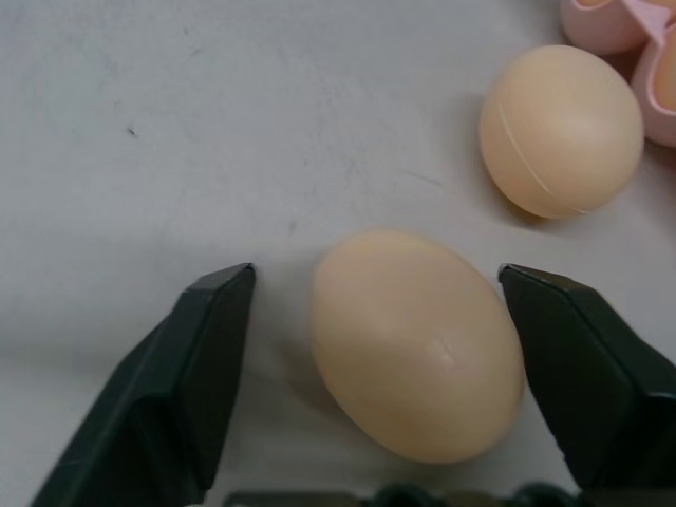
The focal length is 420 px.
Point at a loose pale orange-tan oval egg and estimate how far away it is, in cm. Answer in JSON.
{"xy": [416, 343], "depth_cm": 7.3}
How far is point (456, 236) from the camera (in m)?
0.117
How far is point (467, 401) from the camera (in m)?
0.072
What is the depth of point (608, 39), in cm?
13.8
